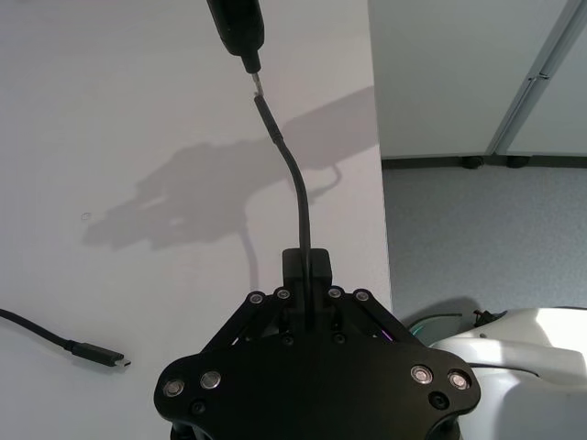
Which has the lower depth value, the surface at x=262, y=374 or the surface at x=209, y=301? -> the surface at x=262, y=374
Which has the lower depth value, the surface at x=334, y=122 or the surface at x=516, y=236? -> the surface at x=334, y=122
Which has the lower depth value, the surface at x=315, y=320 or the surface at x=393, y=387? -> the surface at x=393, y=387
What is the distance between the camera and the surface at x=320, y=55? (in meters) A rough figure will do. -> 0.36 metres
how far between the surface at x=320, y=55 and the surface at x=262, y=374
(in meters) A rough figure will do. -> 0.33 metres
